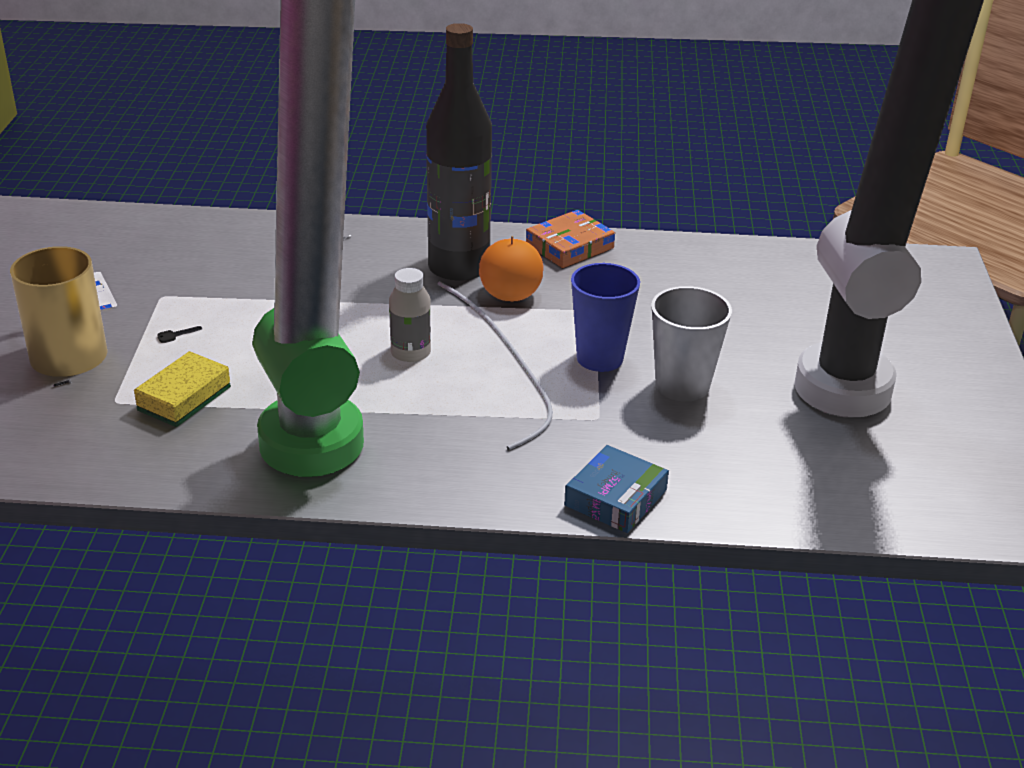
The spot at [91, 351] is how far from the camera?
1) 4.9ft 2) 46.4ft 3) 21.9ft 4) 10.3ft

1

The box at [570, 238] is how far from the camera?
1) 5.6ft 2) 8.1ft

1

The bottle at [410, 317] is how far from the camera?
1) 8.3ft 2) 1.7ft 3) 4.9ft 4) 2.9ft

3

The spot at [227, 654] is how far from the camera?
1) 16.0ft 2) 3.5ft 3) 7.5ft 4) 1.7ft

3

The spot at [781, 581] is how far from the camera?
1) 38.7ft 2) 8.1ft 3) 3.7ft 4) 17.7ft

2

The spot at [779, 201] is how far from the camera?
1) 26.0ft 2) 12.0ft

2

Can you tell how far the spot at [707, 424] is from the camera?
1) 4.7ft 2) 2.3ft 3) 1.2ft

1

I'd like to know the distance between the spot at [227, 654] and the bottle at [410, 317].
1) 6.8ft 2) 4.8ft 3) 3.4ft

3

